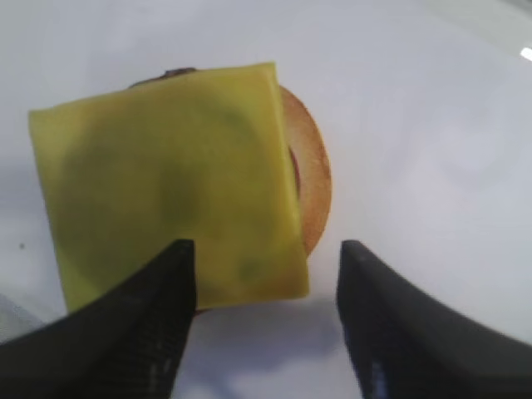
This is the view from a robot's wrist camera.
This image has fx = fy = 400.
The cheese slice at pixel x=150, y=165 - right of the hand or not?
no
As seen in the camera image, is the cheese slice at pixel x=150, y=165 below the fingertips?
no
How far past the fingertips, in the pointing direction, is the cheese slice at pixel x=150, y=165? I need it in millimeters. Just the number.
30
